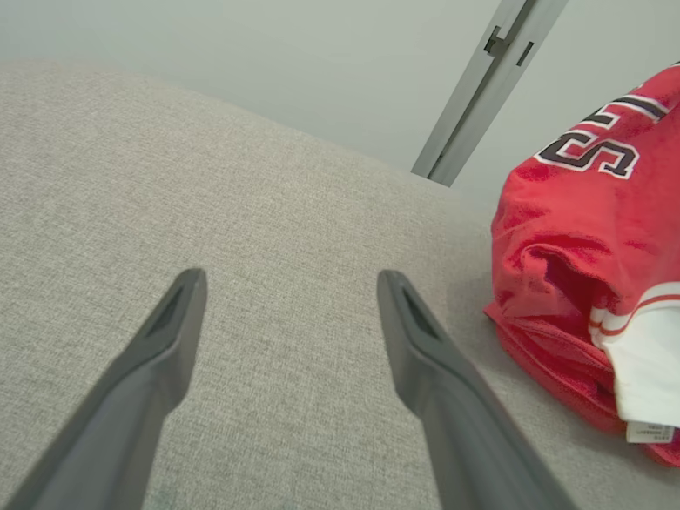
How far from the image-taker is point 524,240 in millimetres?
216

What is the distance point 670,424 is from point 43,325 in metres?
0.29

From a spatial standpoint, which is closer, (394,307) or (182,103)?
(394,307)

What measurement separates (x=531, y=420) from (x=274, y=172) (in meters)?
0.24

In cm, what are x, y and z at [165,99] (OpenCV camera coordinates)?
(-16.4, -14.9, 38.1)

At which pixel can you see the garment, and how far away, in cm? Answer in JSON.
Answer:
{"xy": [636, 239], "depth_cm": 25.2}

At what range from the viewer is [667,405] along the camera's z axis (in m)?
0.22

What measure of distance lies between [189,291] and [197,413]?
10.1cm

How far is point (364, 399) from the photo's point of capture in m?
0.20

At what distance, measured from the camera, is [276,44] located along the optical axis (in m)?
0.65

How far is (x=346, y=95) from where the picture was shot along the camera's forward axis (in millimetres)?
694

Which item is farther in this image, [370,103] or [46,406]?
[370,103]

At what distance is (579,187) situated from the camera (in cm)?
24.0

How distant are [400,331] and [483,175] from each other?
2.406 feet

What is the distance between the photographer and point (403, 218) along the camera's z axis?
0.35m

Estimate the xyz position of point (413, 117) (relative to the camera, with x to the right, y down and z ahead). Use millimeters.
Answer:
(118, -225, 712)

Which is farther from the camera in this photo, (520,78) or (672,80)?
(520,78)

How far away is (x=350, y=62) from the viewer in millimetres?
666
